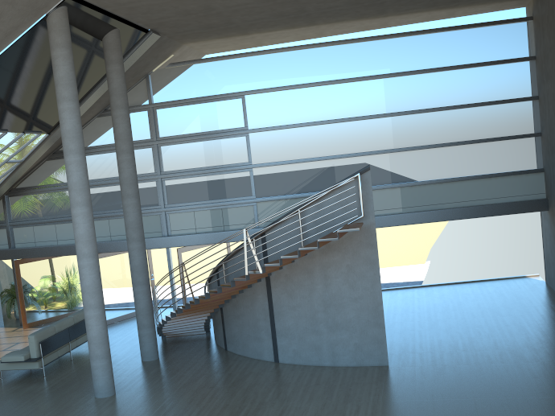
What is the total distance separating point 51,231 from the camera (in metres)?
19.7

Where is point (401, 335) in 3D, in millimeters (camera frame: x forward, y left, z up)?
(14999, -2586, -2671)

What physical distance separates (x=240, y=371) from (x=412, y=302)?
6.28 metres

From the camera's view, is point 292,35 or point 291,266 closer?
point 291,266

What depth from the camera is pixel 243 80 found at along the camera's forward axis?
18.2 metres

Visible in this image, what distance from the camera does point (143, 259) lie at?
14806mm

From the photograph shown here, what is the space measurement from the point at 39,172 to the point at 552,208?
13.4 meters

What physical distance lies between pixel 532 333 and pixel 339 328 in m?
4.02

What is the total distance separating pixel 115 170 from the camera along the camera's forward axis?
62.2 ft

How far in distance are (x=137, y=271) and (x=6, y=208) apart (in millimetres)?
7305

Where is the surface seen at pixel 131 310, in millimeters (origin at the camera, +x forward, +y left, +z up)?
(19885, 4125, -2910)

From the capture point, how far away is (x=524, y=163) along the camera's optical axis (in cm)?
1821

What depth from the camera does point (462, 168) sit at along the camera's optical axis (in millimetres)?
18228

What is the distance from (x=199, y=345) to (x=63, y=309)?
671cm

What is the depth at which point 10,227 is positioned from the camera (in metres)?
20.1

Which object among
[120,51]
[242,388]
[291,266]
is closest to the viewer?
[242,388]

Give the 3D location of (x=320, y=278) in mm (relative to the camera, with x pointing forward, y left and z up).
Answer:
(13154, -787, -1303)

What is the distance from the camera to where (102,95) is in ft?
58.4

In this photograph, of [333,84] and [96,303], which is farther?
[333,84]

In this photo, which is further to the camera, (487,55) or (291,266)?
(487,55)

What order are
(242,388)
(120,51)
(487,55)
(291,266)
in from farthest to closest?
(487,55), (120,51), (291,266), (242,388)

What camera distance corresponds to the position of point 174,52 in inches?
720

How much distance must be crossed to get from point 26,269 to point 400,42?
11.8 meters
